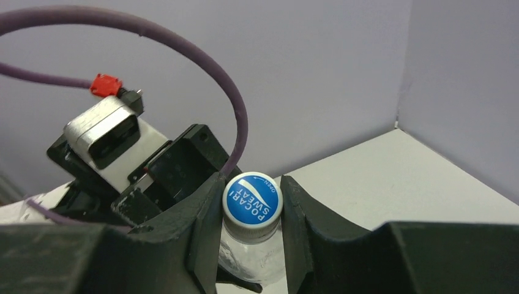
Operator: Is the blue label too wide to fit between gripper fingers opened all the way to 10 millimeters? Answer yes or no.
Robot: yes
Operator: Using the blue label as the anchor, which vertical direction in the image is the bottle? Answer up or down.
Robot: down
